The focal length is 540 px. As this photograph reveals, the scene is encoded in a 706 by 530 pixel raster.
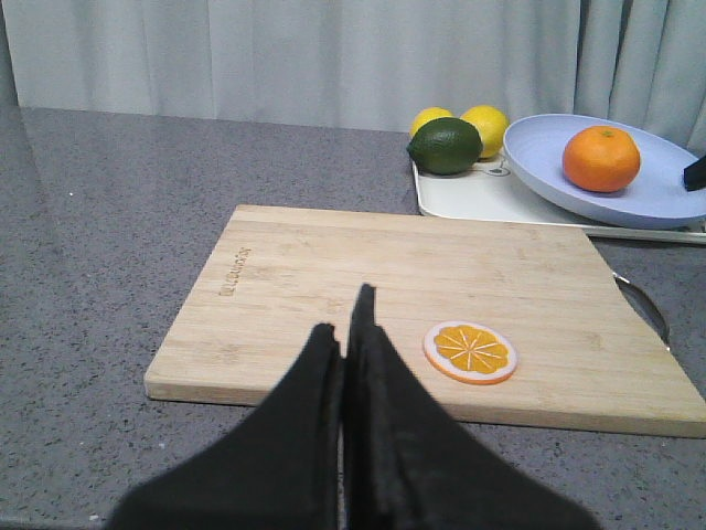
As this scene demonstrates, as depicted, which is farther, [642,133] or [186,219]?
[642,133]

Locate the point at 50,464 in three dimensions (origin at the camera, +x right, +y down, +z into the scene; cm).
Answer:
(-15.5, 11.4, 27.9)

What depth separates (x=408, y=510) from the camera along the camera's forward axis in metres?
0.06

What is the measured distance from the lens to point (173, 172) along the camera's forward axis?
24.71 inches

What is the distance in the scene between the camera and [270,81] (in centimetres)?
78.2

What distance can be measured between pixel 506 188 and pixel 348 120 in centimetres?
28.5

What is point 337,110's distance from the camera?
0.80m

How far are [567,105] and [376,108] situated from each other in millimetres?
271

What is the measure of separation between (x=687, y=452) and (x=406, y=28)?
0.61 m

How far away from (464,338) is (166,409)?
189 mm

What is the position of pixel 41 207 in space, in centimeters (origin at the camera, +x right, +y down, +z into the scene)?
(-30.6, -3.3, 53.4)

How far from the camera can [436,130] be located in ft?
2.06

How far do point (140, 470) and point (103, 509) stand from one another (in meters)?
0.02

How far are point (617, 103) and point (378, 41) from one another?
354 mm

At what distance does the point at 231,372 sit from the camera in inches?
12.65

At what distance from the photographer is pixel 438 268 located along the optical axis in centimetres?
43.8

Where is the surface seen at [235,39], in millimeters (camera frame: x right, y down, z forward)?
(-164, -278, 753)

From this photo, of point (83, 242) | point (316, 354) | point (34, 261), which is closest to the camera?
point (316, 354)

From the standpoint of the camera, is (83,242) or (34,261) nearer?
(34,261)

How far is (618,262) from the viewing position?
496 millimetres

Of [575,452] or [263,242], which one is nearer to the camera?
[575,452]

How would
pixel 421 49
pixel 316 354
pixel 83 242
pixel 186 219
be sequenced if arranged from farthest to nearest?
pixel 421 49 > pixel 186 219 > pixel 83 242 > pixel 316 354

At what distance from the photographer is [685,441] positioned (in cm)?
31.5
